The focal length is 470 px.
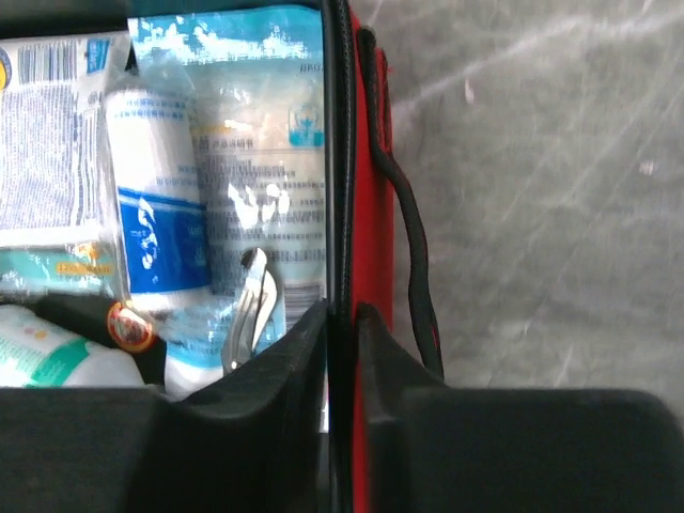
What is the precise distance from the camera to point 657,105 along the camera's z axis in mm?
174

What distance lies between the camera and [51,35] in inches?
8.14

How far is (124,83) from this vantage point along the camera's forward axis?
18.2 centimetres

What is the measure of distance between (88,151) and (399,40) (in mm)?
135

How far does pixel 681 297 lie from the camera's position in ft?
0.598

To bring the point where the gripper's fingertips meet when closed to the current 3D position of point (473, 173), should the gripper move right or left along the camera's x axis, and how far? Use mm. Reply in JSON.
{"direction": "right", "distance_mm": 55}

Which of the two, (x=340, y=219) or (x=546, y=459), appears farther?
(x=340, y=219)

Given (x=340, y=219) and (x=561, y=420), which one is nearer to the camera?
(x=561, y=420)

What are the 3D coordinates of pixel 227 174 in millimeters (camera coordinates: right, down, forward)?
(-46, -33, 188)

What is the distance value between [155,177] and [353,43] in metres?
0.087

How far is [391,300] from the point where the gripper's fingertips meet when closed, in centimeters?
4.4

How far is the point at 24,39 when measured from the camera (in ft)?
0.675

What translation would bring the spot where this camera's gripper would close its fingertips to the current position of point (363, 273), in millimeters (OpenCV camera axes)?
(6, -13, -8)

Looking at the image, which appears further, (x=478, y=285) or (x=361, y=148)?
(x=478, y=285)

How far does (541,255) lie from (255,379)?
0.148m

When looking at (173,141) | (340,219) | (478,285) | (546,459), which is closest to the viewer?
(546,459)

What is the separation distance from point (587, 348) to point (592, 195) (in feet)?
0.214

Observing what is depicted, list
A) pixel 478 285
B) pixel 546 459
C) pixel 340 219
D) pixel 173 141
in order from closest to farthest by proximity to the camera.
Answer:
pixel 546 459 < pixel 340 219 < pixel 173 141 < pixel 478 285

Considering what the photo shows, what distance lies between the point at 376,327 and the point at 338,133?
0.057m

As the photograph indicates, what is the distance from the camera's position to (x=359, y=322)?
0.410ft

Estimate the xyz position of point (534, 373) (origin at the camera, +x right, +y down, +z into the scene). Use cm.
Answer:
(8.5, 5.1, 20.0)

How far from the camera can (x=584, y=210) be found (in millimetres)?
186

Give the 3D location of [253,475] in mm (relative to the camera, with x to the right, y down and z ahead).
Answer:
(-10, 26, 55)

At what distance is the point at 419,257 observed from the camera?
17.2 centimetres

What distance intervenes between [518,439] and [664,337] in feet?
0.652

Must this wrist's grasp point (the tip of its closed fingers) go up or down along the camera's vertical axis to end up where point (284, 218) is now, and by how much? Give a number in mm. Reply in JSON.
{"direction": "up", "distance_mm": 33}

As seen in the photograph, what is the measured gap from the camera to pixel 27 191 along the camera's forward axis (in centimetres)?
19.6
